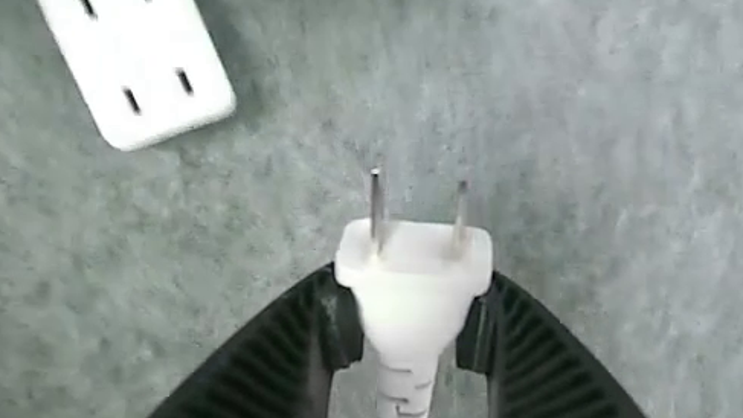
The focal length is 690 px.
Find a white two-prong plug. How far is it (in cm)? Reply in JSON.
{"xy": [411, 270], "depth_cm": 10.9}
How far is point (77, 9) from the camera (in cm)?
15.1
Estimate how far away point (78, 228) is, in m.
0.177
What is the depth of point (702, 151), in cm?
24.2
